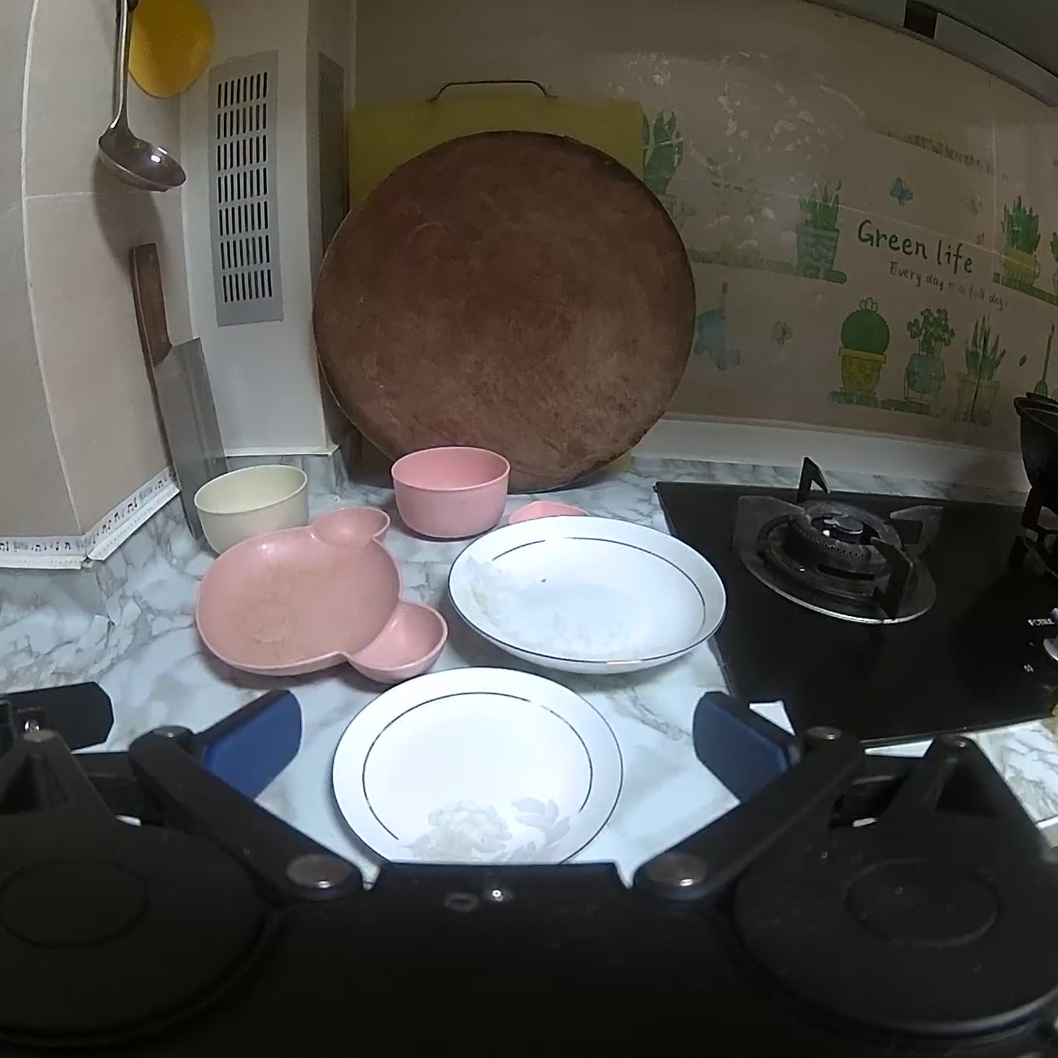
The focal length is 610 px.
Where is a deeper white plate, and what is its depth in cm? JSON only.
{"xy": [585, 595], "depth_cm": 47.8}
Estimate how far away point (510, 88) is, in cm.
53.3
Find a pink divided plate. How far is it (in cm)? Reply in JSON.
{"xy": [301, 599], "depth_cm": 48.2}
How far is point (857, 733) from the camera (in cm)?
33.0
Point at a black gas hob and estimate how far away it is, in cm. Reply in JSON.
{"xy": [881, 588], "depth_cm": 45.7}
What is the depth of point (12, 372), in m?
0.35
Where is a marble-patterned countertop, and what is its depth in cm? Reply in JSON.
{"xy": [8, 636], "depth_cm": 42.1}
